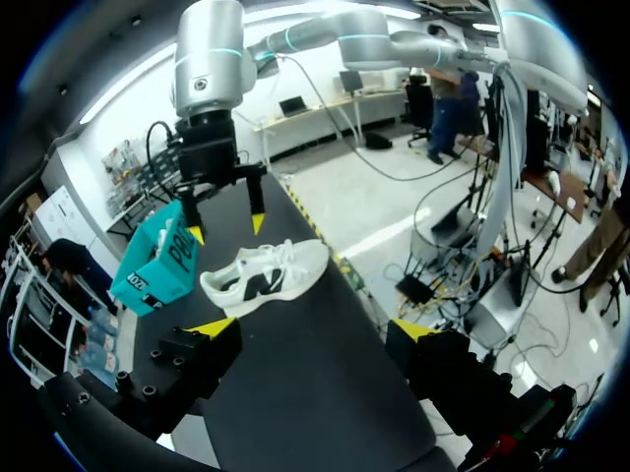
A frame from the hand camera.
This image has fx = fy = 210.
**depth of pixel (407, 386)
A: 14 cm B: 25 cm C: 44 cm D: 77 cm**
B

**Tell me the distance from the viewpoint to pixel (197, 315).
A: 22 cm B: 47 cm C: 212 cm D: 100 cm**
B

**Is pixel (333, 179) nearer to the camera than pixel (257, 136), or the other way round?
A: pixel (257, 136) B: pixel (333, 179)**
B

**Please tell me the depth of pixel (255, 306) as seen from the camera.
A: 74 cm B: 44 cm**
B

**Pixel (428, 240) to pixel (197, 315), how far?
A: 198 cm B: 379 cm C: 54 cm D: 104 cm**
D

